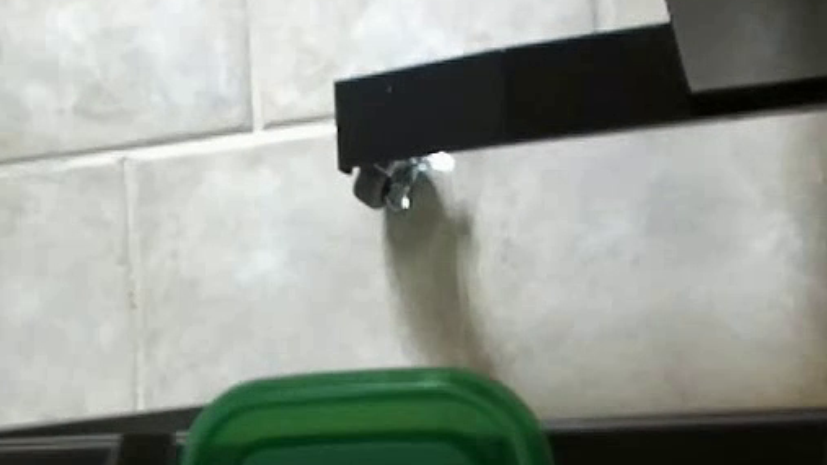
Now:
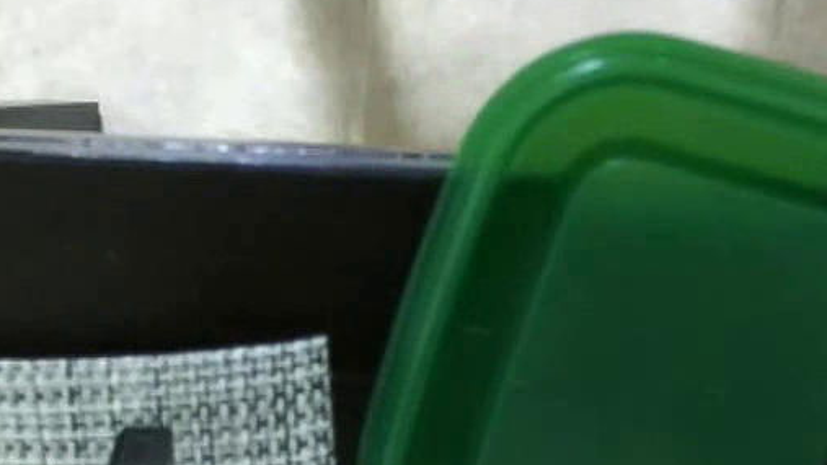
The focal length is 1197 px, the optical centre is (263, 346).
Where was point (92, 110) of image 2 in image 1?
hidden
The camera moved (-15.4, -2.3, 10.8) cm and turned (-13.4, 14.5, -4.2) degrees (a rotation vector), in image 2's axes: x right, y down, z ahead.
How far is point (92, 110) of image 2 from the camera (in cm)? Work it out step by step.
Match in image 1: hidden, so can't triangulate
Estimated depth ≈ 91.9 cm
